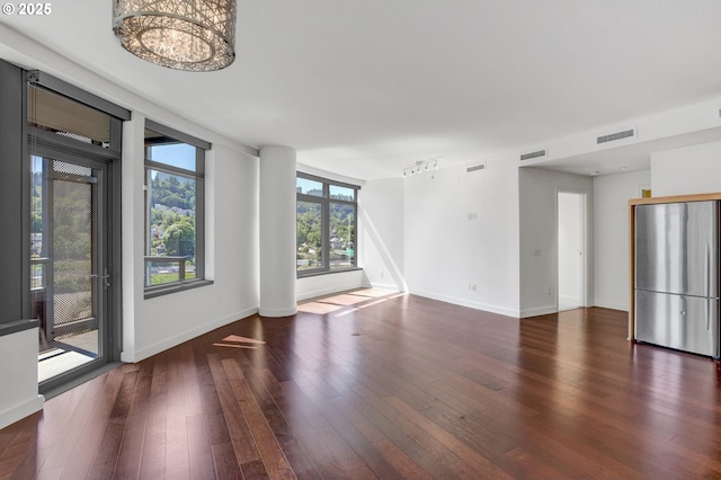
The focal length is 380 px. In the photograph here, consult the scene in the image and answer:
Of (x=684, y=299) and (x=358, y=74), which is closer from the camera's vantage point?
(x=358, y=74)

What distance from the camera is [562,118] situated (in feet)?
15.0

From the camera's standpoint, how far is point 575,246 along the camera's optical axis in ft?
23.8

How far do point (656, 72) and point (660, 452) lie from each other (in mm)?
3029

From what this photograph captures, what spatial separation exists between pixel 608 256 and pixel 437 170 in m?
3.55

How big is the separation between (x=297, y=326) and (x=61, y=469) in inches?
140

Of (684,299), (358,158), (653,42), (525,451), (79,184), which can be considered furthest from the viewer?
(358,158)

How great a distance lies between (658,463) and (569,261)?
225 inches

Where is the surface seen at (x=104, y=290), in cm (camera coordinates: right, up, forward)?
(-265, -52, 391)

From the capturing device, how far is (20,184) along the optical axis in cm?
291

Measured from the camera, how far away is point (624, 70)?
325 cm

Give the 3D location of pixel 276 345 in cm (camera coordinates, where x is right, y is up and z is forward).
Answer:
(-104, -130, 466)

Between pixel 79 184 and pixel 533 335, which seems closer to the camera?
pixel 79 184

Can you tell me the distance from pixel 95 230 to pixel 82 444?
7.12 feet

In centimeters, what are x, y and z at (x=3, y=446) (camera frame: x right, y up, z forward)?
(-227, -132, 240)

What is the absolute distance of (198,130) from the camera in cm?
496

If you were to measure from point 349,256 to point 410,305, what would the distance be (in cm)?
271

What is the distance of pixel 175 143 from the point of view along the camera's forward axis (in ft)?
16.2

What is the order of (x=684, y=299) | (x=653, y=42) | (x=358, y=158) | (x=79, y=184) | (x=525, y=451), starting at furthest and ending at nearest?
(x=358, y=158), (x=684, y=299), (x=79, y=184), (x=653, y=42), (x=525, y=451)

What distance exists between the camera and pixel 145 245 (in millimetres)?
4547

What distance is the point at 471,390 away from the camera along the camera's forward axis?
10.8ft

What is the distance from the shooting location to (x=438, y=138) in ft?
17.8

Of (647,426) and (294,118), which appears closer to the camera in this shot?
(647,426)
